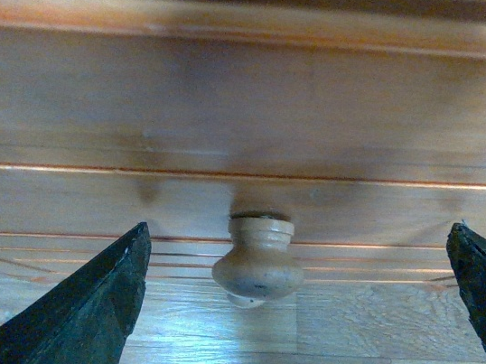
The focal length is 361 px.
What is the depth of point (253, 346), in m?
0.375
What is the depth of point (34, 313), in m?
0.067
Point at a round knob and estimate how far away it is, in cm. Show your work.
Pixel: (256, 260)
Edge pixels: (213, 265), (288, 251)
Size in the image = sqrt((288 - 213)^2 + (265 - 251)^2) = 76 px
True size: about 2.1 cm
Depth = focal length * true size / size in the image = 361 * 2.1 / 76 = 10.0 cm
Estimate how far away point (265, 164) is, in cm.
7.0
